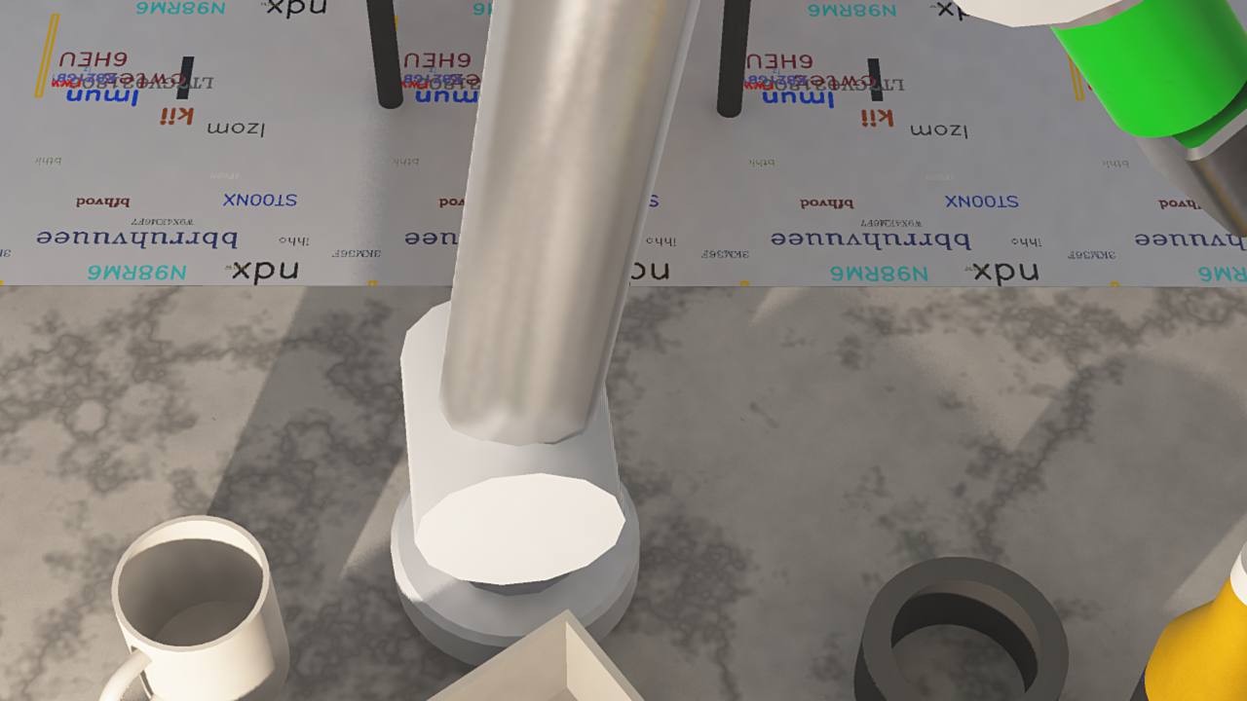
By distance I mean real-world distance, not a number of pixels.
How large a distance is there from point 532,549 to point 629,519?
0.107m

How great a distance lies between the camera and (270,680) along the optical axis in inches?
41.77

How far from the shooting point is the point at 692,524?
1.143m

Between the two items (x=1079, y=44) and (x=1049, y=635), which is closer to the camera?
(x=1079, y=44)

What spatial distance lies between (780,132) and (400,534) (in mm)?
1286

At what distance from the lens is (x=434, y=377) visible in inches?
39.35

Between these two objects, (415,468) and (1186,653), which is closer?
(1186,653)

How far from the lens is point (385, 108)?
2.315 m

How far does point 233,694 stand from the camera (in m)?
1.042

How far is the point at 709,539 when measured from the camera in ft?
3.732

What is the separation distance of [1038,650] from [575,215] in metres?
0.381

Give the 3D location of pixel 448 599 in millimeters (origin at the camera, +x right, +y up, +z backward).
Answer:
(-91, -129, -1074)

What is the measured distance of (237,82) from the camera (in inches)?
91.96

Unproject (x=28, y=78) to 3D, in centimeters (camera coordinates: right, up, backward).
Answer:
(-67.2, 30.8, -233.5)

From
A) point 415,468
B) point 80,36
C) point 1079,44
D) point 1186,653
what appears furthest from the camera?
point 80,36

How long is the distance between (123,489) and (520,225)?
1.348 feet

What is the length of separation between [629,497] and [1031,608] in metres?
0.220

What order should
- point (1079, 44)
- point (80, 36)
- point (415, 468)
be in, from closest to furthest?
1. point (1079, 44)
2. point (415, 468)
3. point (80, 36)

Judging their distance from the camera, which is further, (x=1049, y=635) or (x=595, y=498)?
(x=1049, y=635)

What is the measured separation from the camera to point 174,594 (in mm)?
1086

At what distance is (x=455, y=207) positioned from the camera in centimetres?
223.2

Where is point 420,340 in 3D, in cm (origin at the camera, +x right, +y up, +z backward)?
(-10.0, 0.5, -102.1)

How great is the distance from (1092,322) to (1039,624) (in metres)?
0.243
